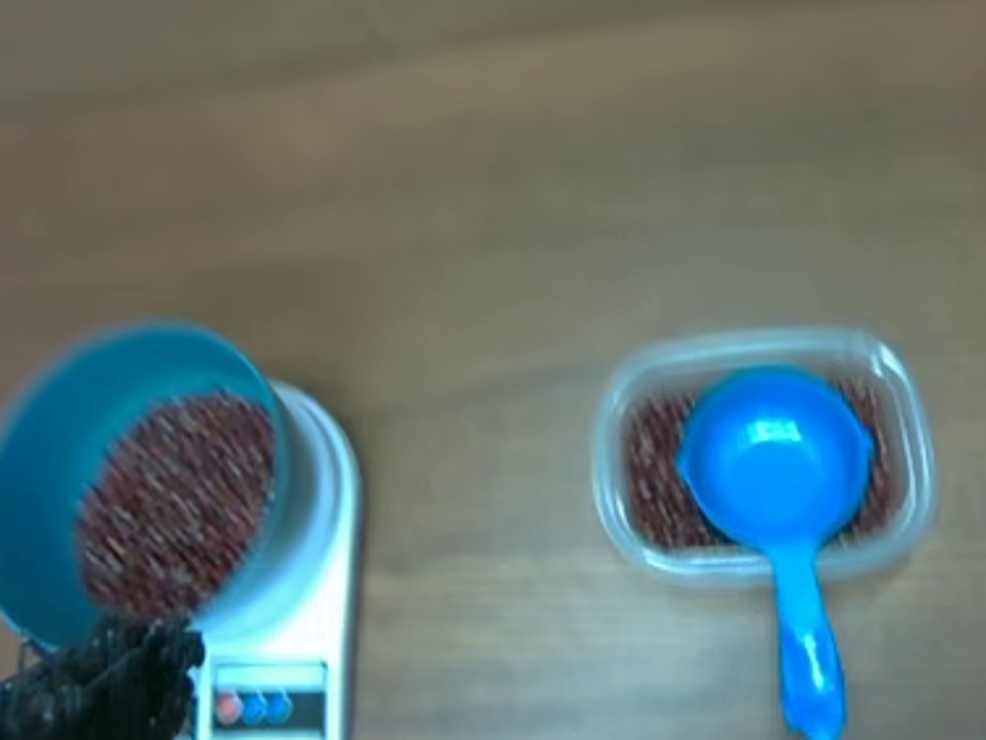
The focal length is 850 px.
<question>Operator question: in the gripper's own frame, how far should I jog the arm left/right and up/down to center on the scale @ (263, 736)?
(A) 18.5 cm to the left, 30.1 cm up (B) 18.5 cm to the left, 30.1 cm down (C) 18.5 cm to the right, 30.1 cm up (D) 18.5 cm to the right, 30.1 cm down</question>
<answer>(B) 18.5 cm to the left, 30.1 cm down</answer>
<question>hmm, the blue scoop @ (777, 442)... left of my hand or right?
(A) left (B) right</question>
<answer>(B) right</answer>
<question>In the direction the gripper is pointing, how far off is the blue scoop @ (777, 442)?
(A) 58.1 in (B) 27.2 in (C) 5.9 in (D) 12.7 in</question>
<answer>(D) 12.7 in</answer>
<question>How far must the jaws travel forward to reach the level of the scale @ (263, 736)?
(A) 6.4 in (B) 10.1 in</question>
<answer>(B) 10.1 in</answer>
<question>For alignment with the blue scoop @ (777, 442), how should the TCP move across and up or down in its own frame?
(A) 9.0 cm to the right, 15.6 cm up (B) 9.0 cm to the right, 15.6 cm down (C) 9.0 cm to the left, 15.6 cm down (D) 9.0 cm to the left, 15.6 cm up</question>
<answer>(B) 9.0 cm to the right, 15.6 cm down</answer>
